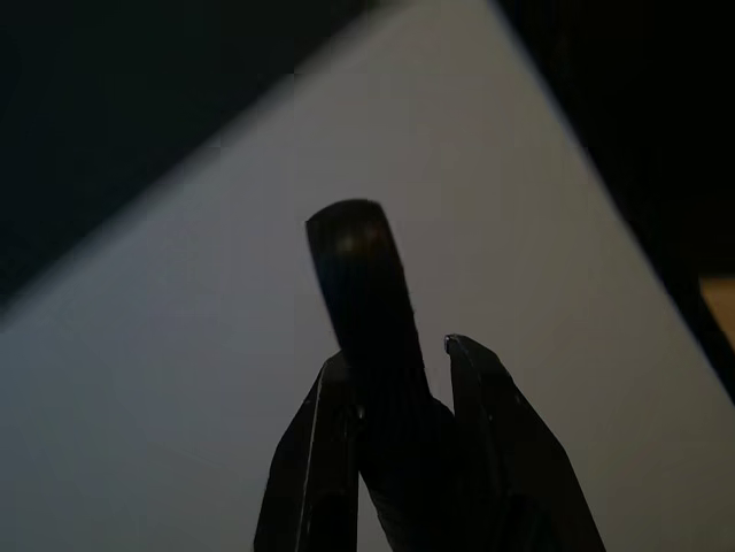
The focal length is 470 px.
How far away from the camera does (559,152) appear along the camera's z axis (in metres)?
0.474

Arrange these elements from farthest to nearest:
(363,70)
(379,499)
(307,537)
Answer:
(363,70) > (379,499) > (307,537)

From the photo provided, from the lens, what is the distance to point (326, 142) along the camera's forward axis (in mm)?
447

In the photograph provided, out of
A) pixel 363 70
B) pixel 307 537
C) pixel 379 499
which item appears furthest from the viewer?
pixel 363 70

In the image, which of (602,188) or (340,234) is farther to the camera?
(602,188)

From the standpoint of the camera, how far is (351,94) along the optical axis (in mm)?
443

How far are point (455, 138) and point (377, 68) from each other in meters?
0.101

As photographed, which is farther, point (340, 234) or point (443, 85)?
point (443, 85)

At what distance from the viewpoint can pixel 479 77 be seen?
0.453 metres

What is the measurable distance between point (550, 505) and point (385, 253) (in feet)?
0.141

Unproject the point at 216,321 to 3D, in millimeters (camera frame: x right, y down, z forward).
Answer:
(-154, 51, 469)

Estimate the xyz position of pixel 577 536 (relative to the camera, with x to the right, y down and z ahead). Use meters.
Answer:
(0.029, 0.037, 0.065)

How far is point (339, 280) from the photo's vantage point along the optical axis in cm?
6.9

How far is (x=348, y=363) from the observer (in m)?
0.076

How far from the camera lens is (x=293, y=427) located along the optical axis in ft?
0.252

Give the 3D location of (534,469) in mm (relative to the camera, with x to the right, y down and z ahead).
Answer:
(25, 30, 70)

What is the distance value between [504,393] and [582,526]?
23 millimetres

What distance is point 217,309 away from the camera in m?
0.466

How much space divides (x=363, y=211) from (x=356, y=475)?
1.59 inches

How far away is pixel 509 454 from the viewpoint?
2.79 inches

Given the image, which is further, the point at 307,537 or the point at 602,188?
the point at 602,188

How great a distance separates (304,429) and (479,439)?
1.15 inches
